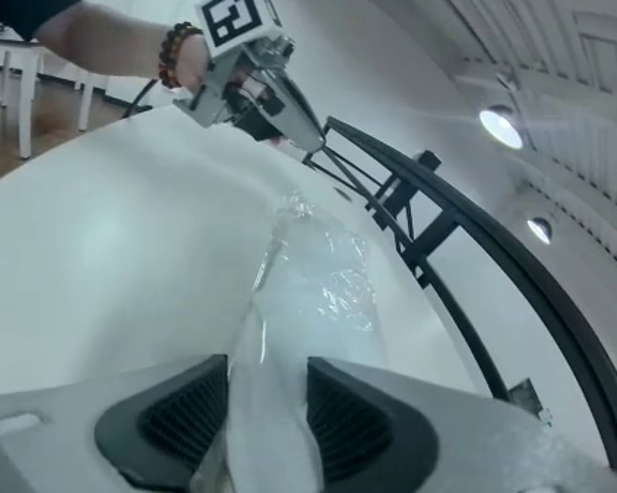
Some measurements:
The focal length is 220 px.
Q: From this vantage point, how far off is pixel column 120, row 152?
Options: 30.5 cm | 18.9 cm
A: 18.9 cm
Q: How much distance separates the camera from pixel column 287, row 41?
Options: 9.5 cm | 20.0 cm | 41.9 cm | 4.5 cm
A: 20.0 cm
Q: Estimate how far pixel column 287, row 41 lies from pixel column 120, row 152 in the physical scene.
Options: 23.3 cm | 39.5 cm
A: 23.3 cm
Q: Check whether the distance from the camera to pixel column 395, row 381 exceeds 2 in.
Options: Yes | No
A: Yes
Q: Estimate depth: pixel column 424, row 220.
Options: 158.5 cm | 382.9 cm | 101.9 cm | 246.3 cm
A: 382.9 cm
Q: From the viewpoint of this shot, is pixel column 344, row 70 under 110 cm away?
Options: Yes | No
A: No
